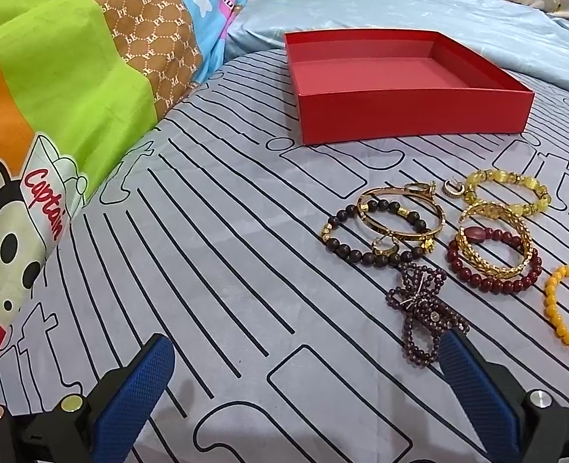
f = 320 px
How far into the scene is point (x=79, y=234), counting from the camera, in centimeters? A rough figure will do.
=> 24 centimeters
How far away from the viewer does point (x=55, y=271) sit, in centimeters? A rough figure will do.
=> 21 centimeters
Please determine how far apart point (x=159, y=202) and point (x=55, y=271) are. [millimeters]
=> 108 millimeters
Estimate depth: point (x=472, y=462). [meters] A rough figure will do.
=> 0.10 meters
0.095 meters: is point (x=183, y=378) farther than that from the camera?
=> yes
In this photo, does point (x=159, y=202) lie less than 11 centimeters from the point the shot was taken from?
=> no
